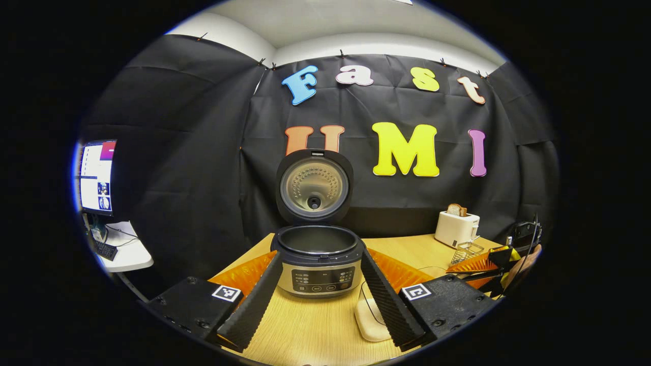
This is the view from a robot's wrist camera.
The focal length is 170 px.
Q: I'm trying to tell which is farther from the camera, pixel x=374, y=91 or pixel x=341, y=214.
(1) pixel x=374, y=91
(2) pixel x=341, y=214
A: 1
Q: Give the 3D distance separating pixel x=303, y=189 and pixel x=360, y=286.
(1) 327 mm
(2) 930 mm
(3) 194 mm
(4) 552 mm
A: 1
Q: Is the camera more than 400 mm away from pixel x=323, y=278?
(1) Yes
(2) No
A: 2
